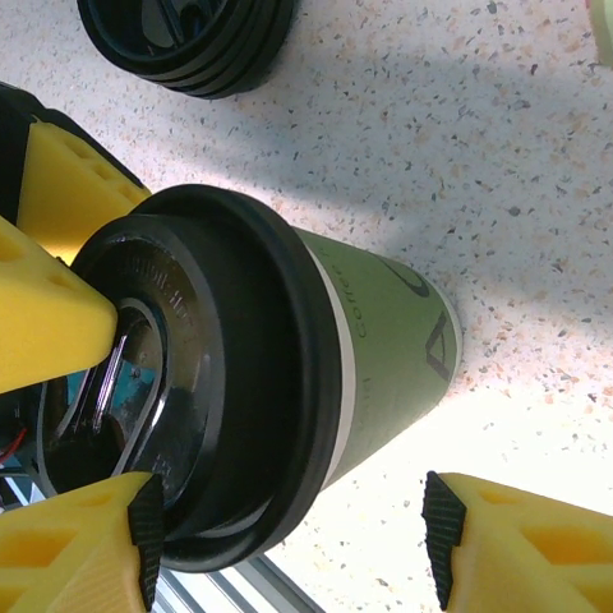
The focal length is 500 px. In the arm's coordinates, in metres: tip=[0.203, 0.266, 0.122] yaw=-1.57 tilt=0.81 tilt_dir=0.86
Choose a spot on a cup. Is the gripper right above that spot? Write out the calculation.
Cup: at (387, 346)
Going straight down, the gripper lands at: (294, 497)
Gap right in the picture ≈ -0.001 m
Gap up in the picture ≈ 0.027 m
Picture right, in the arm's axes = (cos(yaw), sin(yaw)) = (cos(-1.57), sin(-1.57)) = (0.001, -1.000)
Picture up, in the arm's axes = (-sin(yaw), cos(yaw)) = (1.000, 0.001)
Move = gap right × picture right + gap up × picture up = -0.001 × (0.001, -1.000) + 0.027 × (1.000, 0.001) = (0.027, 0.001) m
Target = tip + move = (0.203, 0.266) + (0.027, 0.001) = (0.230, 0.267) m
Length of the move = √(0.027² + 0.001²) = 0.027 m
Lined up (within 0.02 m)? 0.027 ≥ 0.02, so no
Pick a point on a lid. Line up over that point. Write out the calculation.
Lid: at (222, 383)
Going straight down, the gripper lands at: (294, 497)
Gap right in the picture ≈ -0.004 m
Gap up in the picture ≈ 0.022 m
Picture right, in the arm's axes = (cos(yaw), sin(yaw)) = (cos(-1.57), sin(-1.57)) = (0.001, -1.000)
Picture up, in the arm's axes = (-sin(yaw), cos(yaw)) = (1.000, 0.001)
Move = gap right × picture right + gap up × picture up = -0.004 × (0.001, -1.000) + 0.022 × (1.000, 0.001) = (0.022, 0.004) m
Target = tip + move = (0.203, 0.266) + (0.022, 0.004) = (0.225, 0.270) m
Length of the move = √(0.022² + 0.004²) = 0.022 m
Lined up already (within 0.02 m)? 0.022 ≥ 0.02, so no
